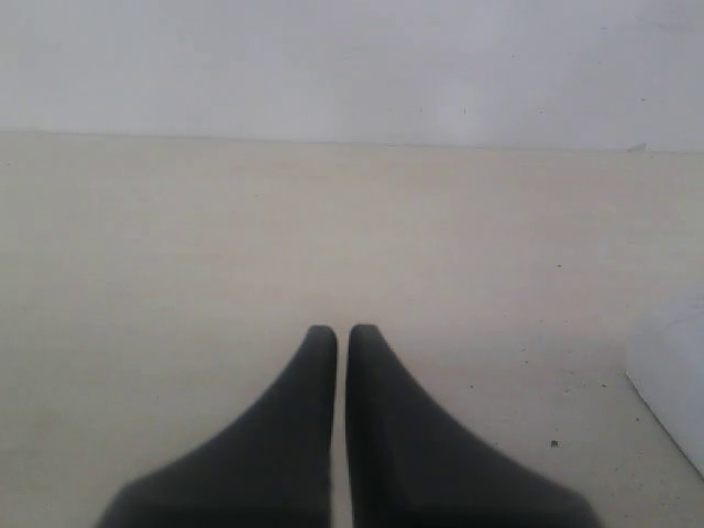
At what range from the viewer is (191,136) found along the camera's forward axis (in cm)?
69.2

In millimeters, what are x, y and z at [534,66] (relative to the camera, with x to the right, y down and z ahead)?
(218, -205, 646)

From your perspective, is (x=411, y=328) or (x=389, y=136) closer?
(x=411, y=328)

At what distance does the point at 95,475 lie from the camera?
11.83 inches

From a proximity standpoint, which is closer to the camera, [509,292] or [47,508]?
[47,508]

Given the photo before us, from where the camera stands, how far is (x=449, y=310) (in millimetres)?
430

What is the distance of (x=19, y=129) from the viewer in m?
0.668

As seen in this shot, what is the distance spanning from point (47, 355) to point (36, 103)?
40.3 centimetres

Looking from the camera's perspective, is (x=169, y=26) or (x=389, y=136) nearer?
(x=169, y=26)

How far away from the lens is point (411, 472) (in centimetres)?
6.1

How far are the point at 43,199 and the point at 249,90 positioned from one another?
253mm

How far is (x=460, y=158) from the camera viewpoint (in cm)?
67.8

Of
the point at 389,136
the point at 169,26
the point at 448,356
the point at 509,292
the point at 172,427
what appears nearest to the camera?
the point at 172,427

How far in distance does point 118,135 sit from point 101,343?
384 millimetres

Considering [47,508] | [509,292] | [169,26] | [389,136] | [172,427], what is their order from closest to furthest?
1. [47,508]
2. [172,427]
3. [509,292]
4. [169,26]
5. [389,136]

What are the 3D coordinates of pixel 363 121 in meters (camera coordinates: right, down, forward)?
(0.017, -0.148, 0.678)

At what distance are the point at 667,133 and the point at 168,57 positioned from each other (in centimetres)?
62.7

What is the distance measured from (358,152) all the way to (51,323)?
402 mm

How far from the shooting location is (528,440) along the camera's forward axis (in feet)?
1.081

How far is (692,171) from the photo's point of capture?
2.217ft

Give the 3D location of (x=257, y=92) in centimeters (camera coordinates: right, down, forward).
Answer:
(-11.0, -17.6, 65.0)

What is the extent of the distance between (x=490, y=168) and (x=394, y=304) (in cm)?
29.5

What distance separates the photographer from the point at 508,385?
36.6cm
